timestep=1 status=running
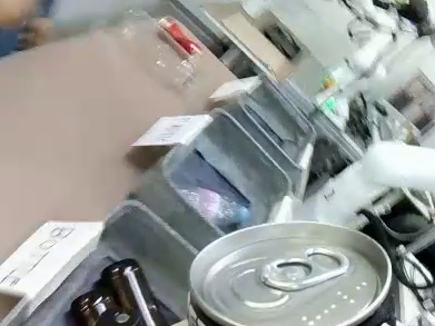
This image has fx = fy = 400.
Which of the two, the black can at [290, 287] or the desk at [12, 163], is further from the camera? desk
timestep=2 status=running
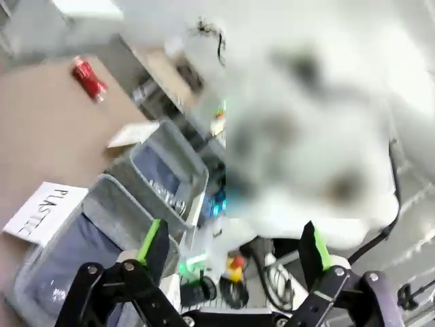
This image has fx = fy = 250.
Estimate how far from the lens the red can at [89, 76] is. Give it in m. 0.587
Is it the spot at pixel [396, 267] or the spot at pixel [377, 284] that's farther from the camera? spot at pixel [396, 267]
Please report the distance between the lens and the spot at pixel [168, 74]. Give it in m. 1.719
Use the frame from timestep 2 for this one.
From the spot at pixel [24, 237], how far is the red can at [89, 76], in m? 0.497
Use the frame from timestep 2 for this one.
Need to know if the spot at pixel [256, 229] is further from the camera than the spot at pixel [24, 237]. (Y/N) Y
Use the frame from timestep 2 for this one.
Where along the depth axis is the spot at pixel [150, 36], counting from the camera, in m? 2.848
